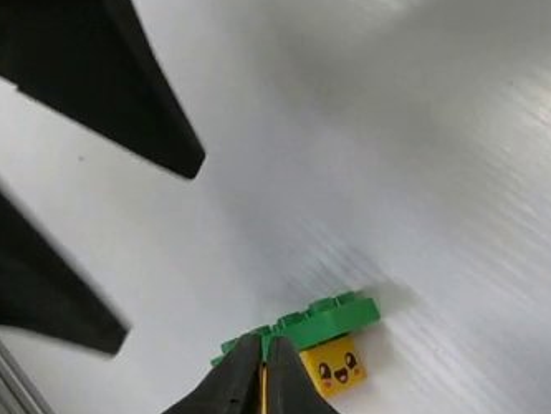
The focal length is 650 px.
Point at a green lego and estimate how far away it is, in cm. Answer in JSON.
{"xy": [335, 317], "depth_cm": 23.5}
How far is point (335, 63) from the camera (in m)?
0.25
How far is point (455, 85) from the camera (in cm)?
22.4
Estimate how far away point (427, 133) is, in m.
0.23
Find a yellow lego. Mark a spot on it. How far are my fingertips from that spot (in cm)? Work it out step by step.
Where the fingertips would meet: pixel (263, 350), depth ~ 14.9 cm
Yellow lego: pixel (335, 366), depth ~ 24.7 cm
Ahead = object depth - fingertip depth = 24.7 - 14.9 = 9.8 cm
Right of the fingertips ~ 2.3 cm
Down from the fingertips ~ 1.9 cm
Straight-line distance = sqrt(ahead**2 + right**2 + down**2) = sqrt(9.8**2 + 2.3**2 + 1.9**2) = 10.2 cm
